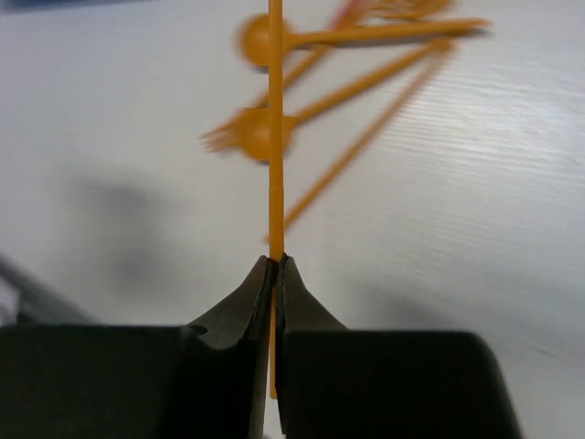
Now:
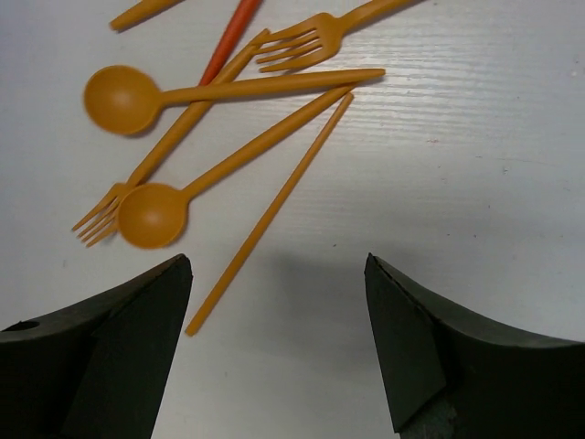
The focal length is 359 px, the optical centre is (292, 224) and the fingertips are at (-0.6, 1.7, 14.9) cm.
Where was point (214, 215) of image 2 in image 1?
[314, 141]
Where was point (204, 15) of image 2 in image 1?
out of view
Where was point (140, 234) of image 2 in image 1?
[255, 148]
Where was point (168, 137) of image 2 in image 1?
[292, 71]
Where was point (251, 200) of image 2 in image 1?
[345, 131]
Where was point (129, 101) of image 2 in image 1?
[267, 39]
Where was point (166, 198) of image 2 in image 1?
[279, 120]
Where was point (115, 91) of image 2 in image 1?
[257, 31]
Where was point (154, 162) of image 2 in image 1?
[275, 90]
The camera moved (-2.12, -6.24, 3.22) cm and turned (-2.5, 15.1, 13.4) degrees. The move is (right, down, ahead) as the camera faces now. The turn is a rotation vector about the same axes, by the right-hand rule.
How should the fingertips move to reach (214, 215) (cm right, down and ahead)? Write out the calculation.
Same point in image 1: (314, 141)
Lens distortion: small
Without the rotation = (314, 141) rotated by (2.5, -15.1, -13.4) degrees = (196, 130)
Disparity in y = 130 − 215 = -85 px
Pixels from centre = 130 − 224 = -94 px
Depth = (focal length × move down − pixels from centre × move ahead) ÷ disparity = (359 × (-6.24) − (-94) × 3.22) ÷ (-85) = (-2240.16 − (-302.68)) ÷ (-85) = -1937.48 ÷ (-85) = 22.8 cm
Right of the camera = (x − centre x) × depth ÷ focal length = (214 − 292) × 22.8 ÷ 359 = -5.0 cm
Down from the camera = (y − centre y) × depth ÷ focal length = (215 − 224) × 22.8 ÷ 359 = -0.6 cm
Offset = (right, down, depth) − fingertips = (-5.0, -0.6, 22.8) − (-0.6, 1.7, 14.9) = (-4.4, -2.3, 7.9) cm
If I closed now, would that point be between the fingertips? no
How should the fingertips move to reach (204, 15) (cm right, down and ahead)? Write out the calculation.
Same point in image 1: out of view, so can't triangulate
Estimated depth ≈ 20.5 cm
Right of the camera ≈ -5.1 cm
Down from the camera ≈ -12.1 cm
Offset = (right, down, depth) − fingertips = (-5.1, -12.1, 20.5) − (-0.6, 1.7, 14.9) = (-4.5, -13.8, 5.6) cm
If I closed now, would that point be between the fingertips? no
